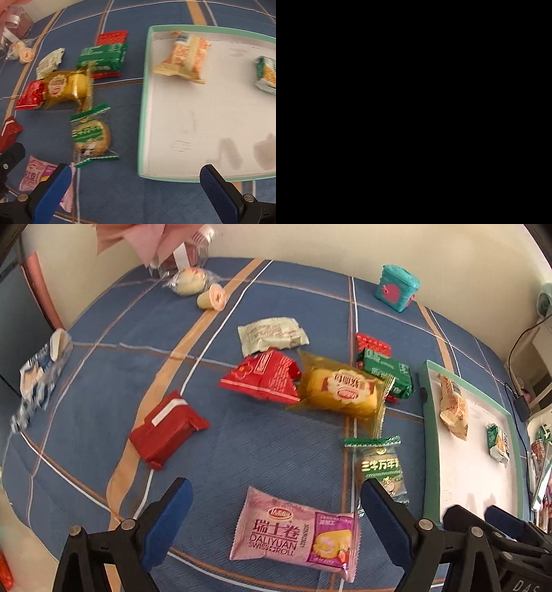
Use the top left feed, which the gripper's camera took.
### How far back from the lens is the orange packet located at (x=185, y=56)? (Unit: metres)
0.182 metres

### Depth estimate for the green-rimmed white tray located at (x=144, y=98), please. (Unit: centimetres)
18.6 centimetres

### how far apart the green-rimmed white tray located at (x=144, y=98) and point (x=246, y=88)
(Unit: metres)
0.154 metres

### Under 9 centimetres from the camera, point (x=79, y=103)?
Nope

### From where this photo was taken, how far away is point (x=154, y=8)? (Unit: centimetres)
29.9 centimetres

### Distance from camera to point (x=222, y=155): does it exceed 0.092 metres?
Yep

